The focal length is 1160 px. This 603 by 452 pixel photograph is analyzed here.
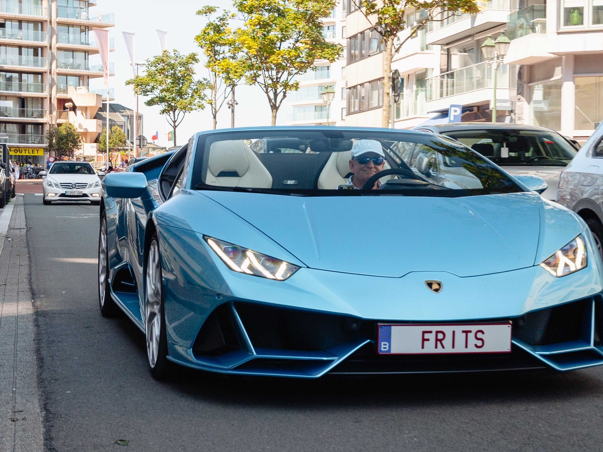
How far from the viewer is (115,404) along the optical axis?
17.0 ft

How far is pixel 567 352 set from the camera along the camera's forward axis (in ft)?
16.3

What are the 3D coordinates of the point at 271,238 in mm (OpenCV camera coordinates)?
(-127, 55, 4999)

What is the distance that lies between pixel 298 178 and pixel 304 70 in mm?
45095

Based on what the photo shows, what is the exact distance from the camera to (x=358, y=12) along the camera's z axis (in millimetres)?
67624

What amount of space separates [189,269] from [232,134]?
4.83ft

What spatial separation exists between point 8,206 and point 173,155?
29868 mm

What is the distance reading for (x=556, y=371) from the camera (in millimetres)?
5224

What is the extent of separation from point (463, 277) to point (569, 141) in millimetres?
9009

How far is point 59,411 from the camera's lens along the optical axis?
510 centimetres

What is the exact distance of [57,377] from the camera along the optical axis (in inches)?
233

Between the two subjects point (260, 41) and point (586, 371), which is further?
point (260, 41)

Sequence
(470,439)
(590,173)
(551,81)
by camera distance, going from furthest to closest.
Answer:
(551,81), (590,173), (470,439)

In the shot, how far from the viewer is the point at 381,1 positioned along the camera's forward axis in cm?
3411

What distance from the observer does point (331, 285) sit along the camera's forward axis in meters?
4.74

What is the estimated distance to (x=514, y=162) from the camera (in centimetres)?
1262

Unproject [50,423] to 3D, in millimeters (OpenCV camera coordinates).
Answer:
(-1036, 816, 4852)

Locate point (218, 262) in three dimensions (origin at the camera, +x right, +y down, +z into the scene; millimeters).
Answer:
(-351, 153, 4906)

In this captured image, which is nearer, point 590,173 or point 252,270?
point 252,270

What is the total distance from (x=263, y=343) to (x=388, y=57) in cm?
2859

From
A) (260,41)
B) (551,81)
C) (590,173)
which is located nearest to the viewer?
(590,173)

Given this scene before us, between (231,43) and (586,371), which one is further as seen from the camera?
(231,43)

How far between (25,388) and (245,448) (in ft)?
5.77
